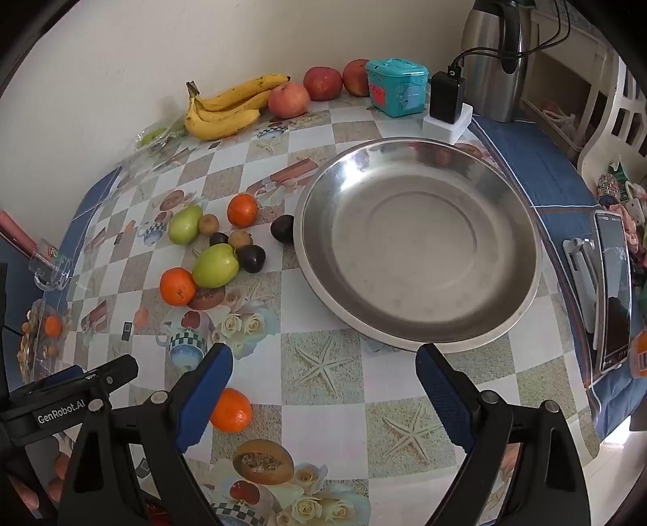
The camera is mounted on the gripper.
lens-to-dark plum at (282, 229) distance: 23.1 cm
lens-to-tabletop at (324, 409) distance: 17.4 cm
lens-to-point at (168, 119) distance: 43.0 cm
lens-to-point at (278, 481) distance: 14.4 cm
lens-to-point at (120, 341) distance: 23.6 cm
